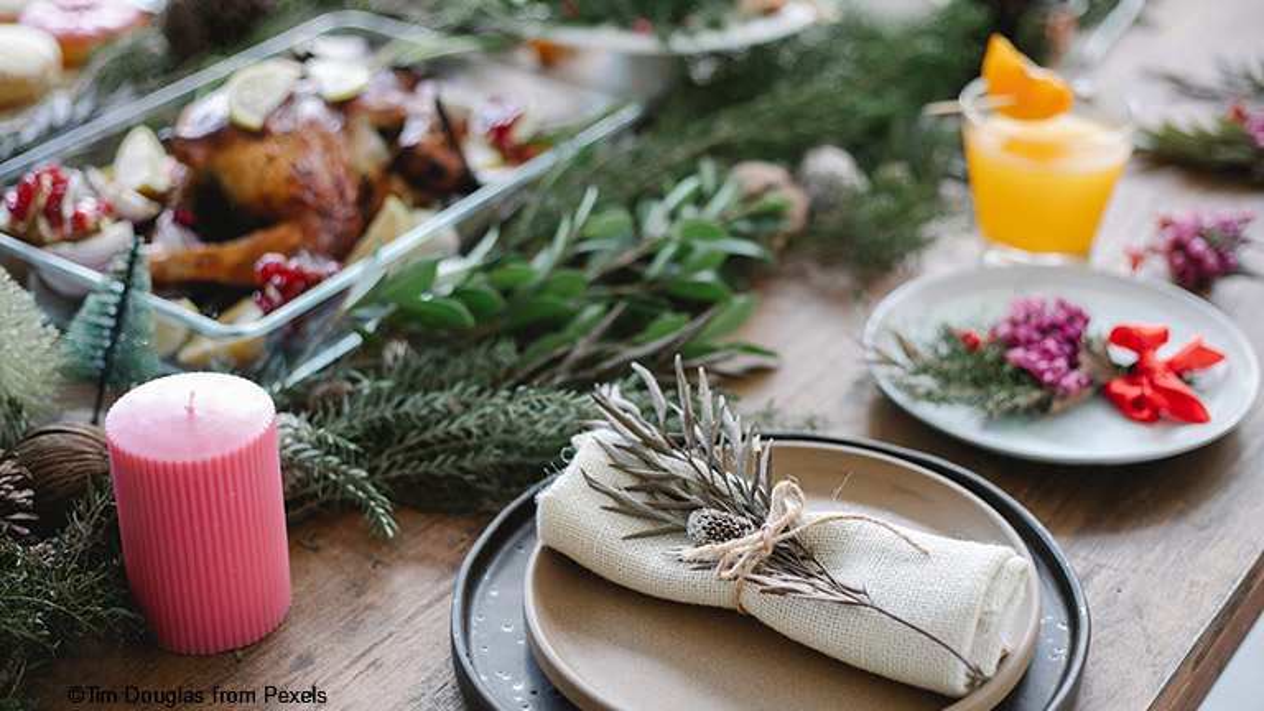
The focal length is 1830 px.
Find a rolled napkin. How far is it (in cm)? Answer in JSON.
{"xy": [848, 550], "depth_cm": 72.8}
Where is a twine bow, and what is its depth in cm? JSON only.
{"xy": [772, 535], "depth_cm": 71.9}
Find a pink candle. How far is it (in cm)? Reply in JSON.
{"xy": [201, 509], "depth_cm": 72.3}
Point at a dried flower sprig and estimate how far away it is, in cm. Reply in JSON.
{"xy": [720, 494], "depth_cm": 75.4}
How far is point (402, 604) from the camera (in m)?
0.803
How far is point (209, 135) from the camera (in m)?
1.024
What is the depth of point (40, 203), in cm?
96.8
